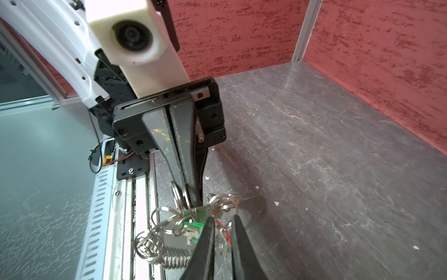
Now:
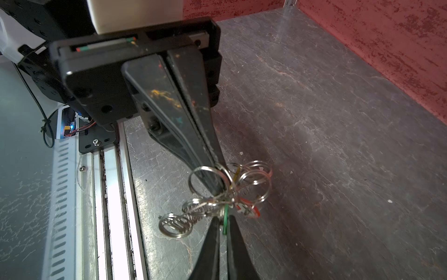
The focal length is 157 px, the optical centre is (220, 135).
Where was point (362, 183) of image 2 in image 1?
[381, 225]
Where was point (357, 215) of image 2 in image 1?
[381, 260]
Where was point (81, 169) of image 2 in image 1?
[116, 194]
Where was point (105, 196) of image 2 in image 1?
[133, 220]
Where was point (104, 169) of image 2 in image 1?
[135, 195]
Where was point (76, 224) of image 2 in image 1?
[107, 245]
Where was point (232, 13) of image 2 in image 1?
[247, 66]
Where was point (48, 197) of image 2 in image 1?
[87, 217]
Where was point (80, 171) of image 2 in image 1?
[115, 196]
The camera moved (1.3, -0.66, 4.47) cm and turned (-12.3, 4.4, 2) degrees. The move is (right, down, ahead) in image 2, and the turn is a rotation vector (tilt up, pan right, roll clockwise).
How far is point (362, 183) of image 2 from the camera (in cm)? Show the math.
Same point in image 1: (381, 225)
Lens distortion: small, but non-square pixels can throw off triangulation
Depth ≈ 30.5 cm
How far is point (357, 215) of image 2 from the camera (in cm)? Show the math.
Same point in image 1: (381, 260)
Lens distortion: small, but non-square pixels can throw off triangulation
Depth ≈ 27.8 cm
